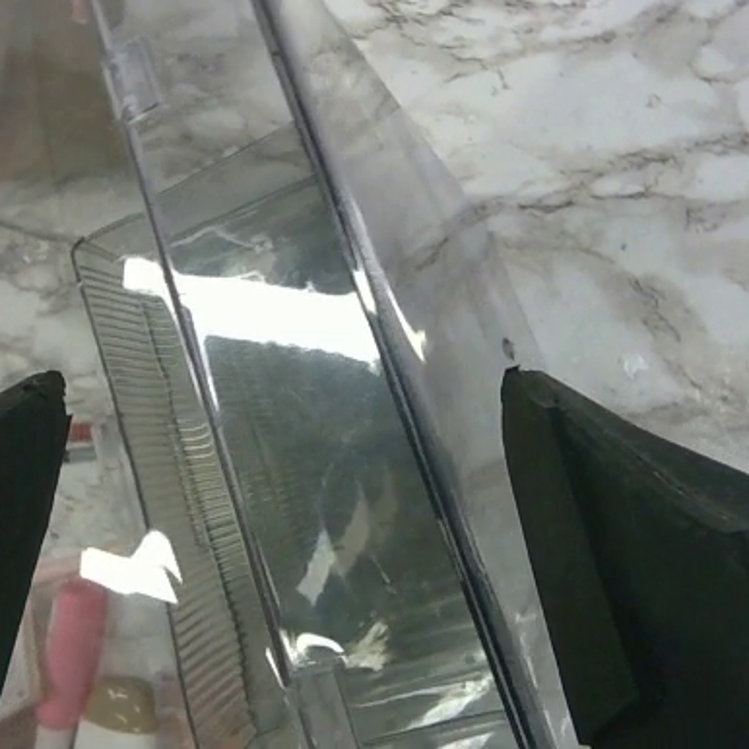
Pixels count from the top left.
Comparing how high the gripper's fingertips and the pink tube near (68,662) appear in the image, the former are higher.
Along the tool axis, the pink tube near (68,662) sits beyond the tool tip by 0.050 m.
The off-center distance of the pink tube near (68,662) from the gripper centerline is 0.154 m to the left.
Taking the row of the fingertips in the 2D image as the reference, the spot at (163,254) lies above it.
